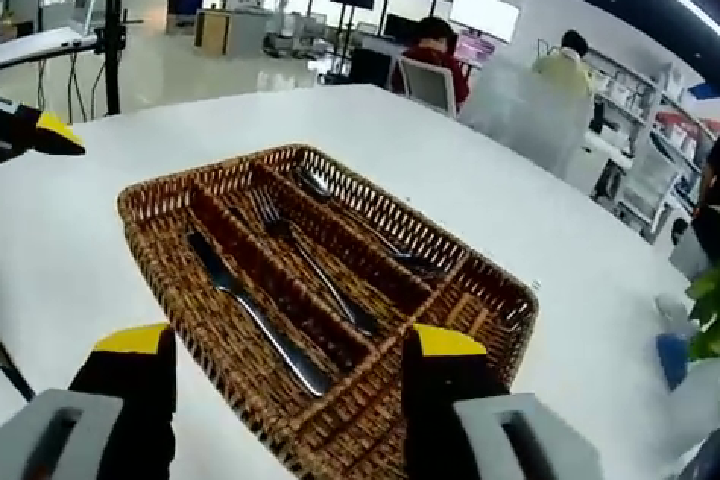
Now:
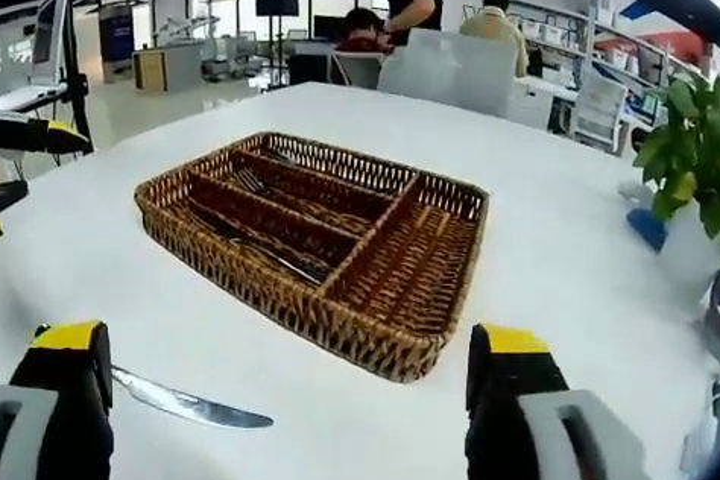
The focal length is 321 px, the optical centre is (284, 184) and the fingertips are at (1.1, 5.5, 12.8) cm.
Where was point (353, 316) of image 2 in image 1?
[324, 469]
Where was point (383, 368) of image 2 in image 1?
out of view
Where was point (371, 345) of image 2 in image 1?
out of view
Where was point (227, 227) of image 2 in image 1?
[219, 267]
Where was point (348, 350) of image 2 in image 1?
out of view
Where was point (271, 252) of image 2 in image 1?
[260, 321]
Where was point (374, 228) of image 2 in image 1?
[394, 335]
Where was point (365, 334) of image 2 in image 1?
out of view
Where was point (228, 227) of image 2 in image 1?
[221, 267]
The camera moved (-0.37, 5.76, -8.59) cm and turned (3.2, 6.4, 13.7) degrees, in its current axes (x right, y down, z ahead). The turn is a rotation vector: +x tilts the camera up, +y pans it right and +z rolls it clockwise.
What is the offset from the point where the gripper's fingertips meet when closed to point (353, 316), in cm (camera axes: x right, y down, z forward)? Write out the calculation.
Same point in image 1: (324, 469)
Lens distortion: too large to triangulate
Estimated depth ≈ 19.4 cm
Right of the camera ≈ 4.5 cm
Down from the camera ≈ 8.6 cm
From the fingertips = (right, down, depth) − fingertips = (4.5, 8.6, 19.4) − (1.1, 5.5, 12.8) = (3.4, 3.1, 6.6) cm
Between the fingers? no
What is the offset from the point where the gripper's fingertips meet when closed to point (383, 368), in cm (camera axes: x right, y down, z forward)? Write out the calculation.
Same point in image 1: out of view, so can't triangulate
Estimated depth ≈ 19.4 cm
Right of the camera ≈ 7.0 cm
Down from the camera ≈ 13.1 cm
From the fingertips = (right, down, depth) − fingertips = (7.0, 13.1, 19.4) − (1.1, 5.5, 12.8) = (5.9, 7.6, 6.6) cm
Between the fingers? no
